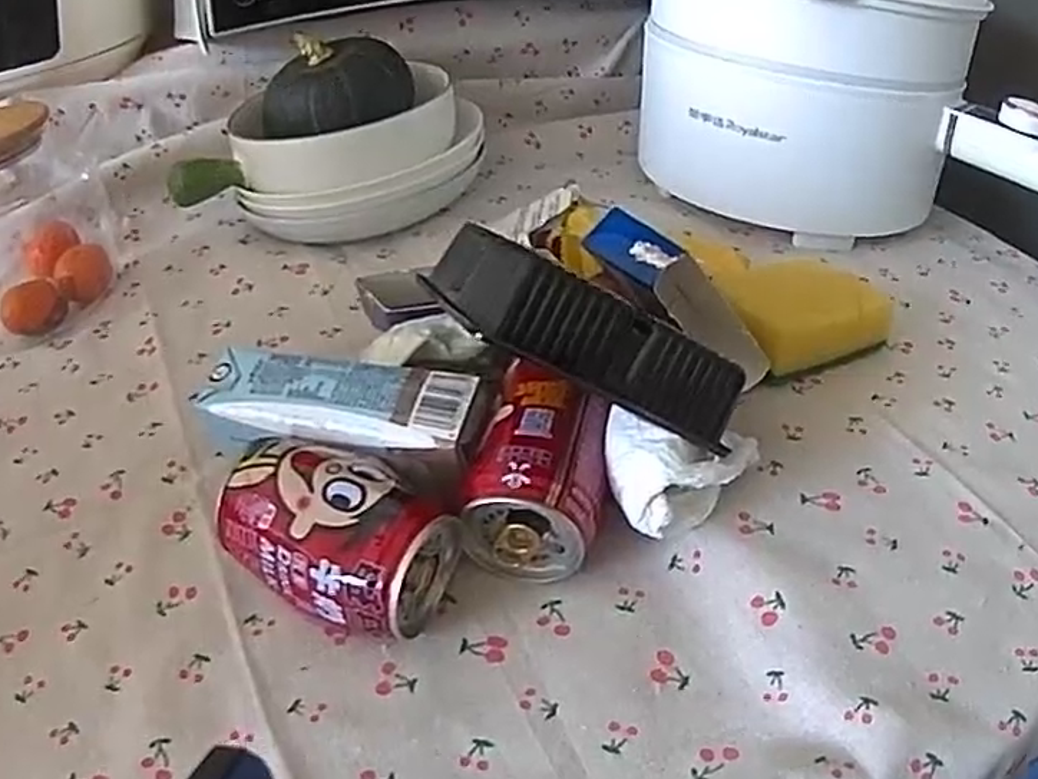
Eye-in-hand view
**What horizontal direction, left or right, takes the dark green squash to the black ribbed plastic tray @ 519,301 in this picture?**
right

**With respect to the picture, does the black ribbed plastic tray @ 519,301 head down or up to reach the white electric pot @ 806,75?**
up

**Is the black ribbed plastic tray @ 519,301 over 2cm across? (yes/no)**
yes

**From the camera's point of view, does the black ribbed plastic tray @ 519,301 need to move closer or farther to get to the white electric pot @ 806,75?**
farther

